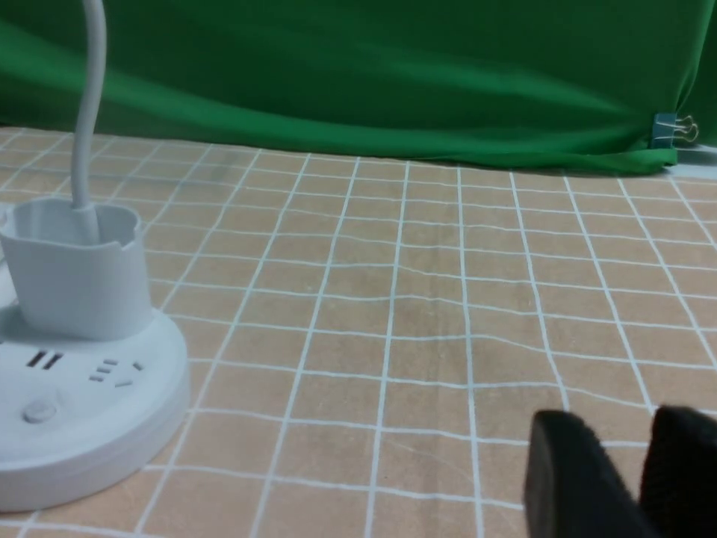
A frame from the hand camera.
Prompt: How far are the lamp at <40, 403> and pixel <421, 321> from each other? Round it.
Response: A string stretched from the lamp at <40, 403> to pixel <421, 321> would measure 23cm.

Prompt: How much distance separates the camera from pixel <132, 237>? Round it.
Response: Pixel <132, 237> has a depth from the camera of 35cm.

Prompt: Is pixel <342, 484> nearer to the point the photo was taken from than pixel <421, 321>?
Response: Yes.

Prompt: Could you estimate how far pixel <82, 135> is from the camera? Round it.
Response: From the lens, pixel <82, 135> is about 33cm away.

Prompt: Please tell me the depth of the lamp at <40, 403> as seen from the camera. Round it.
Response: From the viewpoint of this photo, the lamp at <40, 403> is 31cm away.

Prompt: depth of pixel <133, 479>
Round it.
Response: The range from the camera to pixel <133, 479> is 32cm.

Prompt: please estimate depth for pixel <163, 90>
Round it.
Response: Seen from the camera, pixel <163, 90> lies at a depth of 69cm.

